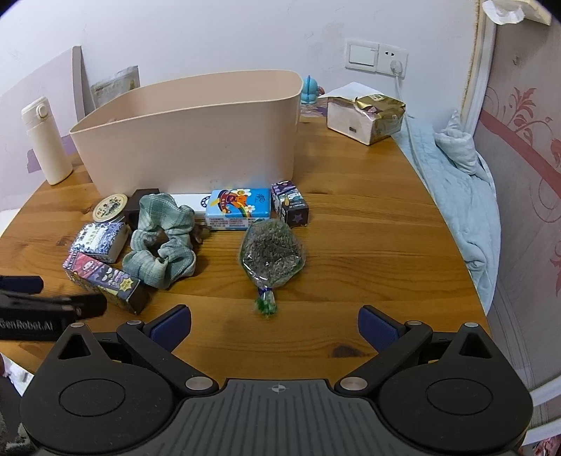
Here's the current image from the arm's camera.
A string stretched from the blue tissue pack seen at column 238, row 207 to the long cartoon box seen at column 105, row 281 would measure 6 inches.
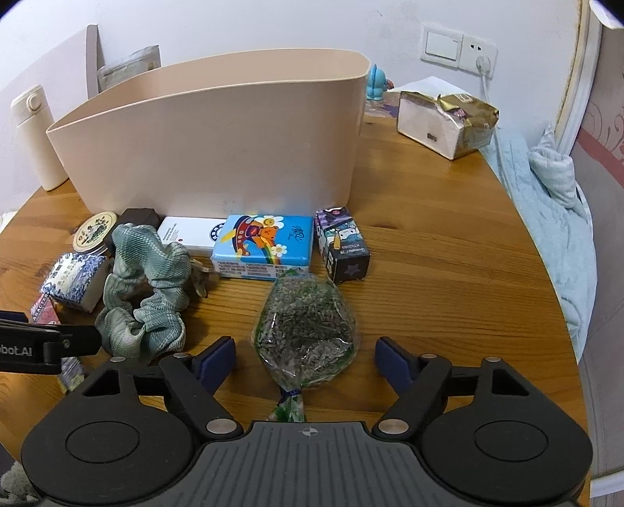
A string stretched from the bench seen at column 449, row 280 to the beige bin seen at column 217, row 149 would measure 7 inches.
